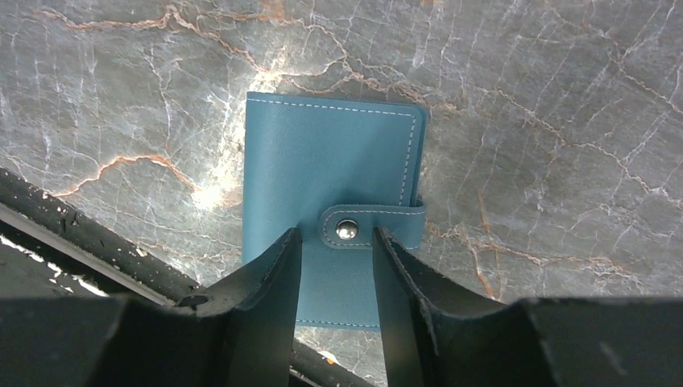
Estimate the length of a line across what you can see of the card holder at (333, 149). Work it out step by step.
Actual size ≈ 10.7 cm
Opposite edges: (324, 325), (340, 100)
Size in the image = √((340 − 324)² + (325 − 100)²) = 226 px
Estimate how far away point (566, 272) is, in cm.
16.7
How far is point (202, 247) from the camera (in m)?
0.178
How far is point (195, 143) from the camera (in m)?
0.165
